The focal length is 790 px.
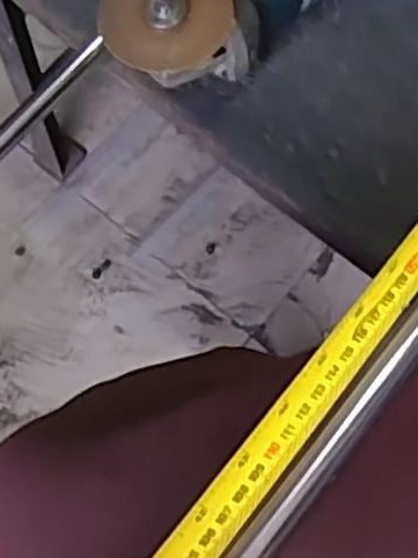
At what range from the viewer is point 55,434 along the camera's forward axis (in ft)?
1.178

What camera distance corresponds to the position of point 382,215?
578mm

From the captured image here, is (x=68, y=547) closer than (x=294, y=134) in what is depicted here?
Yes

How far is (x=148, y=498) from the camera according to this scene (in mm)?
328

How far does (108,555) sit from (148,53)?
325 millimetres

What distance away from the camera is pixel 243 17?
21.23 inches

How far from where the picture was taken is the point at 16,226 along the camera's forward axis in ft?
3.342

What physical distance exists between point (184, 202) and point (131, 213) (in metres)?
0.069

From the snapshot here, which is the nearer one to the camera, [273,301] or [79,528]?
[79,528]

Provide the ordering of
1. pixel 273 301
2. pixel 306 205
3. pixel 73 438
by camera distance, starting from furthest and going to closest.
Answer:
pixel 273 301
pixel 306 205
pixel 73 438

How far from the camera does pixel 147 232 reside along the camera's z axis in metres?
1.001

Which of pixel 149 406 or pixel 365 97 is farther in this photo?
pixel 365 97

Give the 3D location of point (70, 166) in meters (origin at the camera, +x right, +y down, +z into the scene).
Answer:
(-0.176, -0.145, 1.019)

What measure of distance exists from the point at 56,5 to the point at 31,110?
0.349ft

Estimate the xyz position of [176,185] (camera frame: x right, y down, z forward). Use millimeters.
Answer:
(-41, -121, 1018)

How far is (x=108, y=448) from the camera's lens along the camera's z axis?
1.099ft

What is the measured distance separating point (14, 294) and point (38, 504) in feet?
2.255

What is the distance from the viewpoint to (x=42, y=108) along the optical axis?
58.9 centimetres

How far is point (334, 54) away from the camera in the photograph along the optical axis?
0.608 metres

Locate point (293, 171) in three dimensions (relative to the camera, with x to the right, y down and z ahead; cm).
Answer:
(6.4, -8.1, 58.8)

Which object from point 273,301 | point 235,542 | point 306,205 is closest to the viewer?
point 235,542

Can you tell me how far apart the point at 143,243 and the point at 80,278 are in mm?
87

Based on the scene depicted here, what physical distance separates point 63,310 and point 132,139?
0.775 feet
